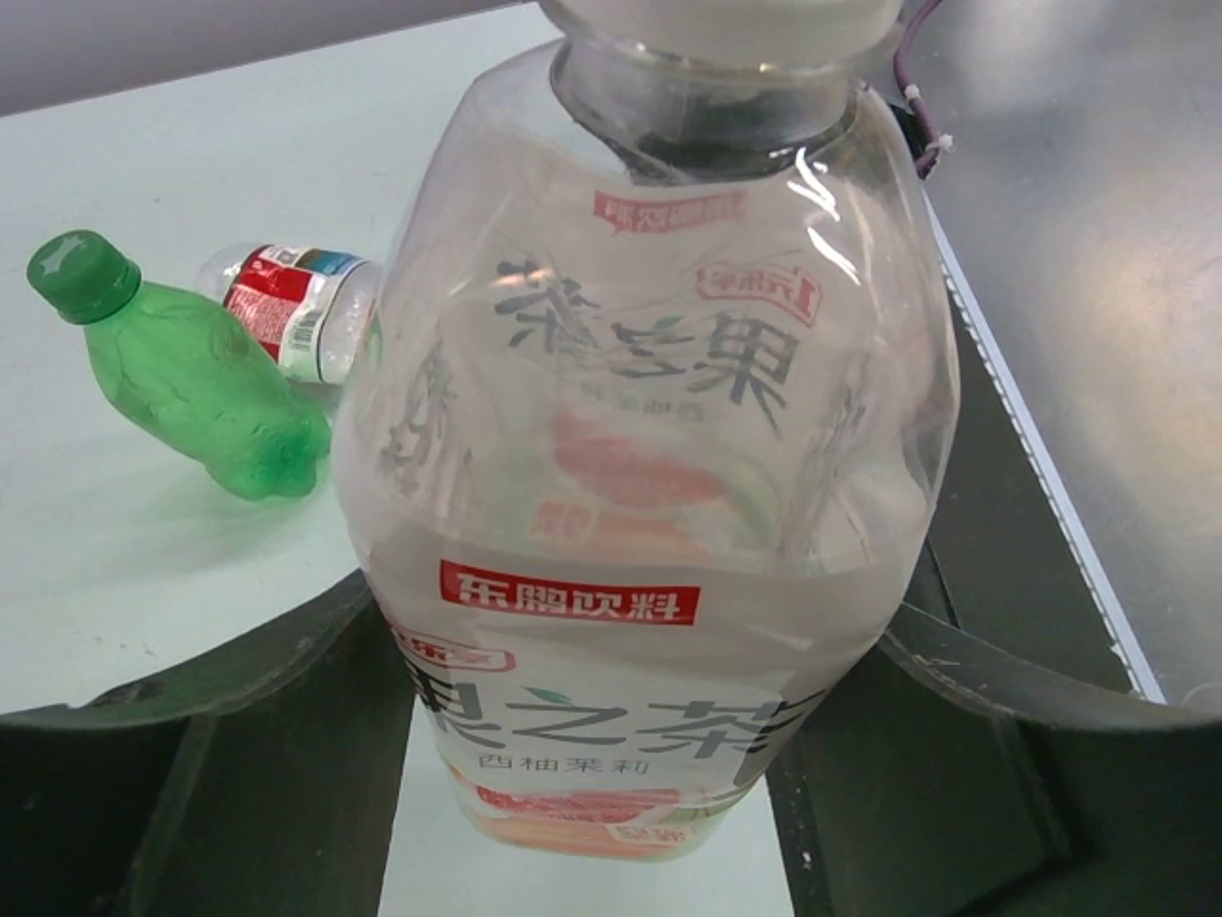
The green cap at pixel (79, 272) vs the green bottle: which one is larger in actual size?
=> The green bottle.
Which direction must the green cap at pixel (79, 272) be moved, horizontally, to be centred in the photograph?
=> Right.
Which way sideways should the green bottle move so that it sits halfway across the photo horizontally?
=> Right.
